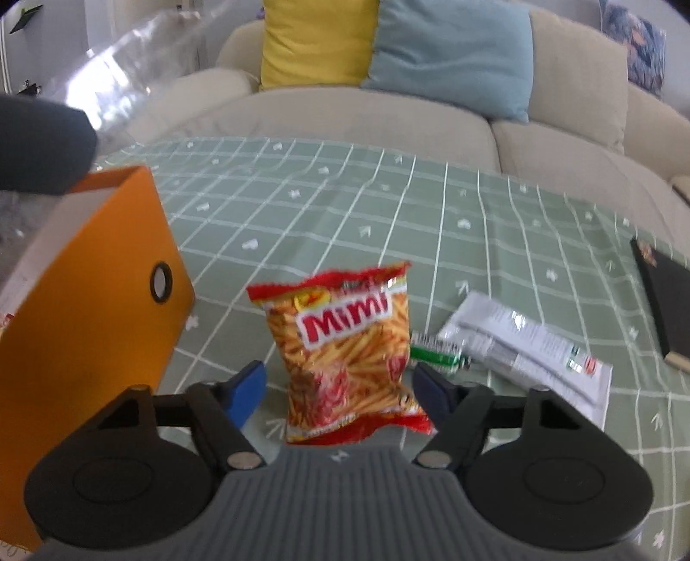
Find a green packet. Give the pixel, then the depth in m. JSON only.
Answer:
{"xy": [436, 348], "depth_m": 0.187}

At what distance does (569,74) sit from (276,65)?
2.847ft

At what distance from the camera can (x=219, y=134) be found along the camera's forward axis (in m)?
0.531

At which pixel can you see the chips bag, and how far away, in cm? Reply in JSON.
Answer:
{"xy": [345, 345], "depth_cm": 15.5}

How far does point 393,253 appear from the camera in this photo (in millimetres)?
282

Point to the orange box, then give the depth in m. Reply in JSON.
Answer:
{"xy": [86, 311], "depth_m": 0.119}

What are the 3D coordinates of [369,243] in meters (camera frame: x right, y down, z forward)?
(0.026, -0.044, 0.291)

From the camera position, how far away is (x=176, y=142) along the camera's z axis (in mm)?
535

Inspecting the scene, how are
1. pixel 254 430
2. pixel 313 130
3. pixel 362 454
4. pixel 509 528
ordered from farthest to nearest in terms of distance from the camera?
1. pixel 313 130
2. pixel 254 430
3. pixel 362 454
4. pixel 509 528

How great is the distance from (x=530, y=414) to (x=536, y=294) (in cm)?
21.7

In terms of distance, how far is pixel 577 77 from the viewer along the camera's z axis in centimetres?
55.5

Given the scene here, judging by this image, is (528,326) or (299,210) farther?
(299,210)

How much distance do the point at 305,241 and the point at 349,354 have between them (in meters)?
0.162

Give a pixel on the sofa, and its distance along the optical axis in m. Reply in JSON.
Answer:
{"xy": [345, 121], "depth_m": 0.535}

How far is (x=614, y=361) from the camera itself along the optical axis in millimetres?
190

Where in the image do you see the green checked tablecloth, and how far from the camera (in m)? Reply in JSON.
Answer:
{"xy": [388, 207], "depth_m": 0.336}

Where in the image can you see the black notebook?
[664, 302]

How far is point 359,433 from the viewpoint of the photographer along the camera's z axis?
15.7 cm

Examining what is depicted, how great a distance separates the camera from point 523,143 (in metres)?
0.521

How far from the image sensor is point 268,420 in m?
0.175

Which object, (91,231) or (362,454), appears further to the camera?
(91,231)

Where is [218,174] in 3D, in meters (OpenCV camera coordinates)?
(-0.169, -0.162, 0.405)

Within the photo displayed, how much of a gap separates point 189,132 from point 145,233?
53.3cm
